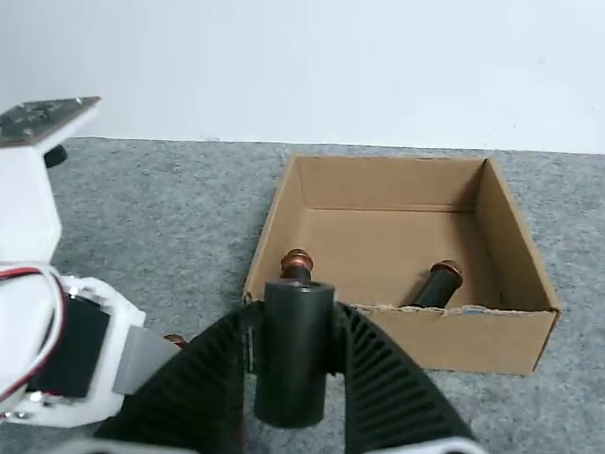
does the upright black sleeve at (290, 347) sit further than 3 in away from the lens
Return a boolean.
true
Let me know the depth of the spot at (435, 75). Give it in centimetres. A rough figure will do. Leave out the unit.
42
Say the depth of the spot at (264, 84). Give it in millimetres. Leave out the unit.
453
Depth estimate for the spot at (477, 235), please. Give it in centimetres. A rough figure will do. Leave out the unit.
33
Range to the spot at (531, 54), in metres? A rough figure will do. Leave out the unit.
0.39
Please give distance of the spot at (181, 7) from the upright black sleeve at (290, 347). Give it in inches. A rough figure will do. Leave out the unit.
16
